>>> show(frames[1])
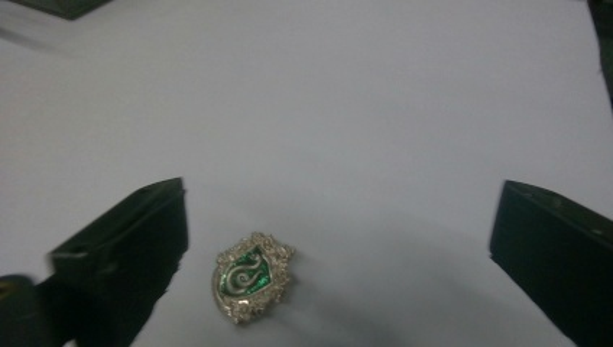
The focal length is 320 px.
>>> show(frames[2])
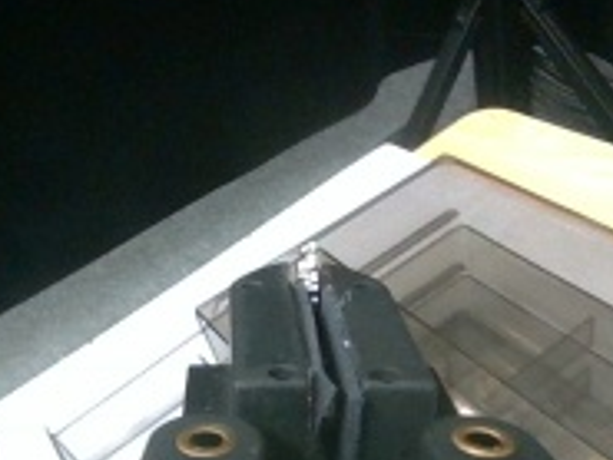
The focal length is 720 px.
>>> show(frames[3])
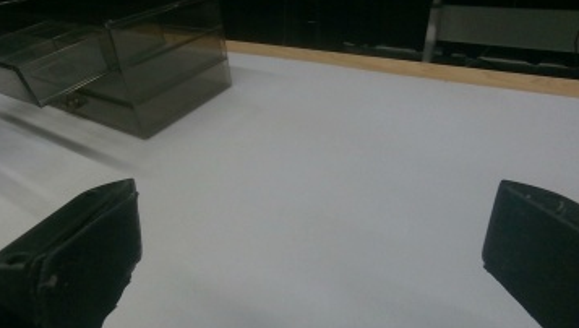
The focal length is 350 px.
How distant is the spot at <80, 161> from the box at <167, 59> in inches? 4.8
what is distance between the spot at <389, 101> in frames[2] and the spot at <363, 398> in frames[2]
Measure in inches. 64.4
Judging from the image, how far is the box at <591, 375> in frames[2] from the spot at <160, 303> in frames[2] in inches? 10.0
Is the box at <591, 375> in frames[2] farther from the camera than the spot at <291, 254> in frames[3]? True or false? True
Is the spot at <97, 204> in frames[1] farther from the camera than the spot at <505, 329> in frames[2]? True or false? False
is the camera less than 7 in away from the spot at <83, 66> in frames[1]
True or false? False
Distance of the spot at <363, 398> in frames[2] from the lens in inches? 3.0
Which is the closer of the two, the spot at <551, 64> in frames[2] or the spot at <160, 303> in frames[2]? spot at <160, 303> in frames[2]
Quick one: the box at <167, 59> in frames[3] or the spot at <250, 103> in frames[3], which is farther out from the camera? spot at <250, 103> in frames[3]
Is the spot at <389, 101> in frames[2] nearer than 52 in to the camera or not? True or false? False
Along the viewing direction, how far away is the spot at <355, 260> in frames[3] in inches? 8.1
